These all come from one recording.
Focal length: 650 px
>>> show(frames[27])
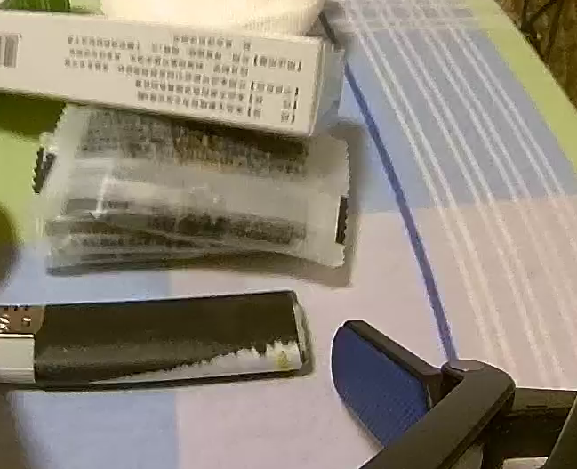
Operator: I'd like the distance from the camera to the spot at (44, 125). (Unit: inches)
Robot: Close to 8.7 inches.
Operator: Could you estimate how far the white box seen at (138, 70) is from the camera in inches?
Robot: Roughly 7.3 inches from the viewpoint.
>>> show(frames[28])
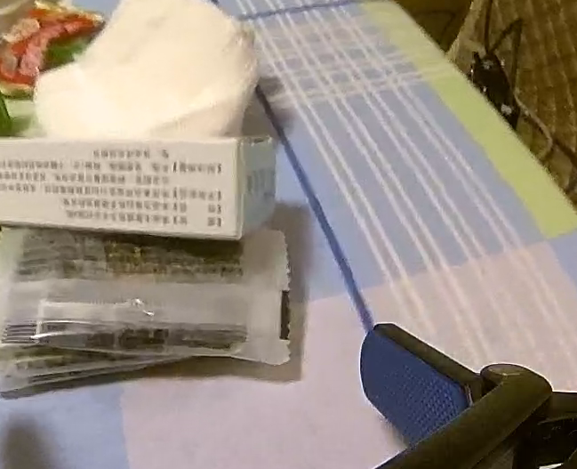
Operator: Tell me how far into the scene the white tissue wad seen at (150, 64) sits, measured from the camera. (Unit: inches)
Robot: The depth is 9.4 inches.
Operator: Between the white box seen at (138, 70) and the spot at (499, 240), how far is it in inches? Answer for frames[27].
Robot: Roughly 4.9 inches in a straight line.
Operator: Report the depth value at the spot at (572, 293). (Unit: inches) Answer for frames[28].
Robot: Estimated at 8.1 inches.
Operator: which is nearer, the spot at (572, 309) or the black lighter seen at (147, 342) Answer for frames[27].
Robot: The black lighter seen at (147, 342).
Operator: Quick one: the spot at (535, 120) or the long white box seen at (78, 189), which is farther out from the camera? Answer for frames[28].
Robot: It would be the spot at (535, 120).
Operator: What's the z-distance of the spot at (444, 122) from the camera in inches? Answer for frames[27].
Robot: Its depth is about 9.5 inches.
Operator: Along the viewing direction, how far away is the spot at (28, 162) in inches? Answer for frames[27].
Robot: 8.3 inches, roughly.
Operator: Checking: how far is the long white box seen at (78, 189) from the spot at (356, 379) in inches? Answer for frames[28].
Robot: Straight line: 3.8 inches.
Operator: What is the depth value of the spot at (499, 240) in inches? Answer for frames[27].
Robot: Approximately 8.2 inches.
